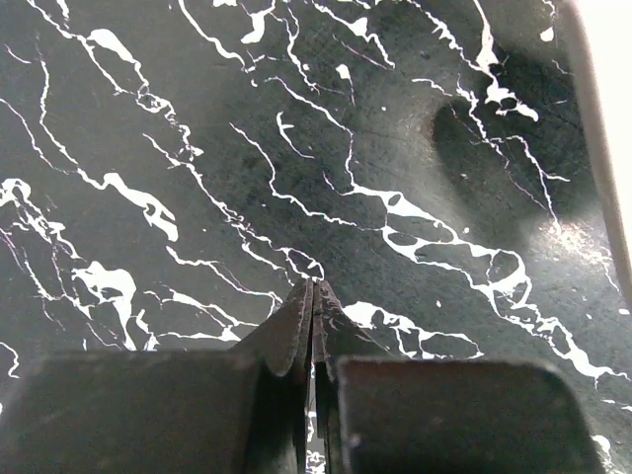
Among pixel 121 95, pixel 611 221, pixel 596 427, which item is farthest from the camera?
pixel 121 95

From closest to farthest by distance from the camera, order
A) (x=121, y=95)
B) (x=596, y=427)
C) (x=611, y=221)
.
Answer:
(x=596, y=427)
(x=611, y=221)
(x=121, y=95)

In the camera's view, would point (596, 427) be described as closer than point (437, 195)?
Yes

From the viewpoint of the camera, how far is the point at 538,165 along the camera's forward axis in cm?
17.7

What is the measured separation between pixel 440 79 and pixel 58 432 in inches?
7.45

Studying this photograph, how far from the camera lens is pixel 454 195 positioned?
0.185 metres

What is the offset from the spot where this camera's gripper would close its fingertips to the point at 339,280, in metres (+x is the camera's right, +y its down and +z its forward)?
(0.013, 0.002, 0.051)

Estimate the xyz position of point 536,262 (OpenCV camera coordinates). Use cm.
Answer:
(10.6, 1.0, 18.4)

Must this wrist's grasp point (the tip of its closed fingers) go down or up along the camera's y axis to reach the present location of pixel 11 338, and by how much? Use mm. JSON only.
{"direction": "down", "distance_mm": 42}

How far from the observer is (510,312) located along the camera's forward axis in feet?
0.624

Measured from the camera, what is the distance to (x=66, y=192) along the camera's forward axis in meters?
0.216

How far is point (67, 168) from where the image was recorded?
0.699 ft

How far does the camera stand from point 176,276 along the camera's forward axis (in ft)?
0.701

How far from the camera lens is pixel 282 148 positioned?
0.193 meters

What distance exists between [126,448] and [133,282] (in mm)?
210

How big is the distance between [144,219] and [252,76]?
0.316 ft

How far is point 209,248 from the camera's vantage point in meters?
0.208

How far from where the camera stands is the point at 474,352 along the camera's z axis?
0.196 metres

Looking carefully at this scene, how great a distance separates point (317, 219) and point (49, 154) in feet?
0.510

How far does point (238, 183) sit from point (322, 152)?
46 mm

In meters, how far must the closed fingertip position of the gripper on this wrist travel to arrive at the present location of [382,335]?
0.060

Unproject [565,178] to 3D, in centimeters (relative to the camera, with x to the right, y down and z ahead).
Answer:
(11.5, -2.9, 17.6)

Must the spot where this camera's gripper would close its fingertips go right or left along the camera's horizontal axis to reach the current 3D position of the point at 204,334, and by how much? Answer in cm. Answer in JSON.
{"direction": "left", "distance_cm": 6.2}

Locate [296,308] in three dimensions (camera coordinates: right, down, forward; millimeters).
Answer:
(-6, 20, 112)

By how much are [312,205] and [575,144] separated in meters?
0.125

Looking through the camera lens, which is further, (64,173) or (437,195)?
(64,173)
